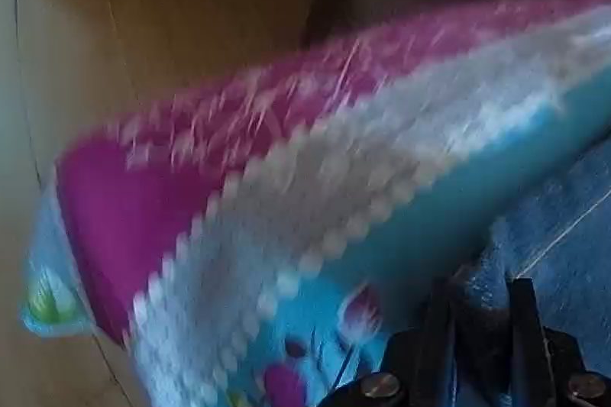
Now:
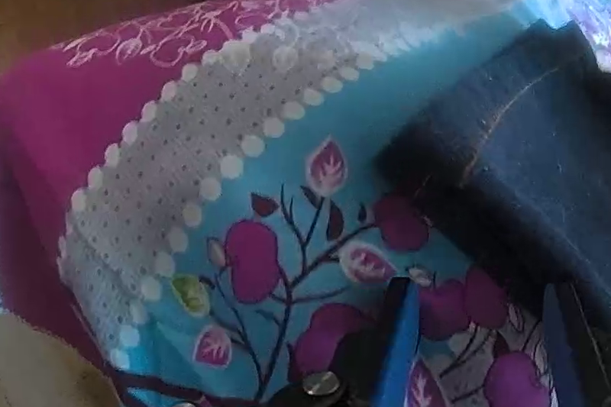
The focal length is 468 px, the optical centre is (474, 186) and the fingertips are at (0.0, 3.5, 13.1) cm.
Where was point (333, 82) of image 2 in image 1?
[382, 207]
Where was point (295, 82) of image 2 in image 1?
[339, 207]
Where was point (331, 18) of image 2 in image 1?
[398, 106]
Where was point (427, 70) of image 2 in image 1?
[501, 176]
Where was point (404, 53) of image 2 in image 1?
[477, 153]
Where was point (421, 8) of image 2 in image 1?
[515, 72]
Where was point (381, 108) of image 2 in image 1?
[433, 237]
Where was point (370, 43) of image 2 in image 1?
[437, 145]
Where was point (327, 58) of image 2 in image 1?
[380, 172]
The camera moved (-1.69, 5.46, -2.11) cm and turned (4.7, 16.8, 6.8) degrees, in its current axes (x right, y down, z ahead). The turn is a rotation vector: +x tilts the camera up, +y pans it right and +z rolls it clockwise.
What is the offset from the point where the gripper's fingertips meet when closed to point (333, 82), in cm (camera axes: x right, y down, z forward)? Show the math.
Match in image 1: (382, 207)
Lens distortion: small
With the camera's turn undone = (382, 207) rotated by (-4.7, -16.8, -6.8) degrees = (231, 271)
Parallax in y = 271 - 82 = 189 px
Pixels from centre = 271 - 186 = 85 px
Depth = (focal length * move down - pixels from centre * move ahead) / parallax = (468 * 5.46 - 85 * (-2.11)) / 189 = (2555.28 - (-179.35)) / 189 = 2734.63 / 189 = 14.5 cm
Right of the camera: about -4.6 cm
Down from the camera: about -3.4 cm
From the fingertips = (right, down, depth) - fingertips = (-4.6, -3.4, 14.5) - (0.0, 3.5, 13.1) = (-4.6, -6.9, 1.4) cm
Is that point where the fingertips would close? no
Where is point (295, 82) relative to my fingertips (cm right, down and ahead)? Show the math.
Match in image 1: (339, 207)
Lens distortion: noticeable, but triangulation still works here
With the camera's turn undone = (339, 207) rotated by (-4.7, -16.8, -6.8) degrees = (176, 279)
Parallax in y = 279 - 82 = 197 px
Pixels from centre = 279 - 186 = 93 px
Depth = (focal length * move down - pixels from centre * move ahead) / parallax = (468 * 5.46 - 93 * (-2.11)) / 197 = (2555.28 - (-196.23)) / 197 = 2751.51 / 197 = 14.0 cm
Right of the camera: about -5.8 cm
Down from the camera: about -3.3 cm
From the fingertips = (right, down, depth) - fingertips = (-5.8, -3.3, 14.0) - (0.0, 3.5, 13.1) = (-5.8, -6.8, 0.9) cm
Is that point where the fingertips would close? no
